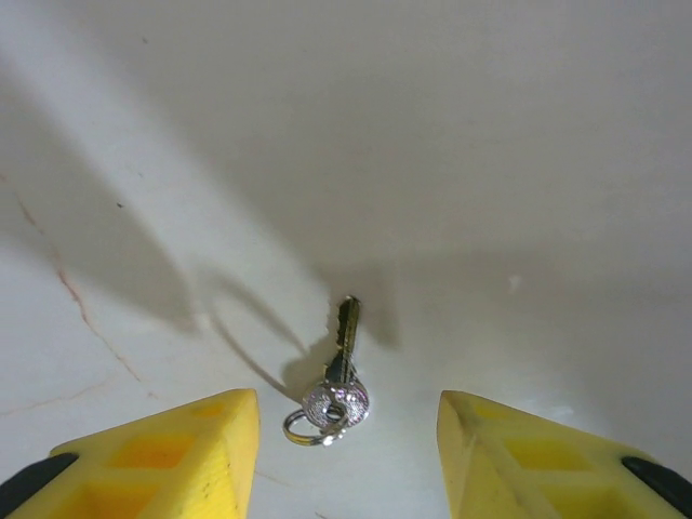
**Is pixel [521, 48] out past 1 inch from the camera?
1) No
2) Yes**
2

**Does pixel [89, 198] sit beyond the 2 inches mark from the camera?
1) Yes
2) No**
1

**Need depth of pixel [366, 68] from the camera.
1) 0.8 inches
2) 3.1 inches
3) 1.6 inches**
2

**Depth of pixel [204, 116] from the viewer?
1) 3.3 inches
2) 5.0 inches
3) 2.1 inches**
1

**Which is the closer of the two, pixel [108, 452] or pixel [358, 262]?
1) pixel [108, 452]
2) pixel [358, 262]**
1

